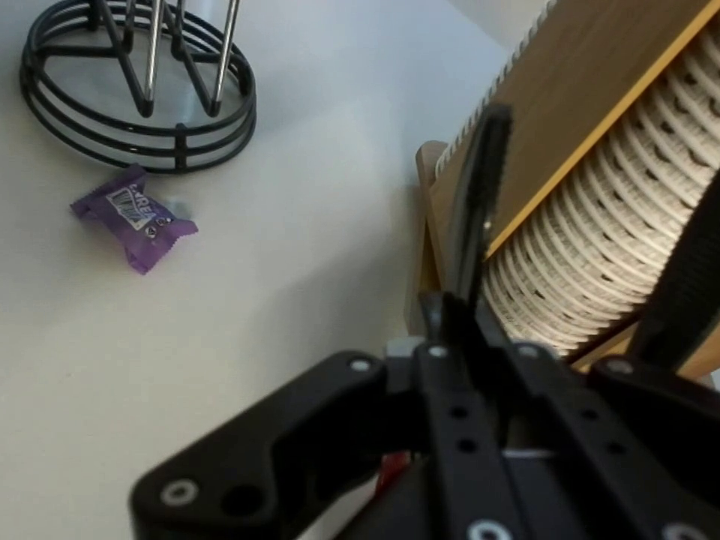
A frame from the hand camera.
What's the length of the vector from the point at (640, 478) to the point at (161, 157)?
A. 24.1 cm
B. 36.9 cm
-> B. 36.9 cm
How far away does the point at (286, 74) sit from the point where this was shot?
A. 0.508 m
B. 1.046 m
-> A. 0.508 m
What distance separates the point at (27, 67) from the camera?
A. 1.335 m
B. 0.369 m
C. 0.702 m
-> B. 0.369 m
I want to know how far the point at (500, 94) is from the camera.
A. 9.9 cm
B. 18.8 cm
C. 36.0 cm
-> C. 36.0 cm
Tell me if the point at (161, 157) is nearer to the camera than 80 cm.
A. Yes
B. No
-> A. Yes
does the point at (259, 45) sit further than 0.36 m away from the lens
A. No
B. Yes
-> B. Yes
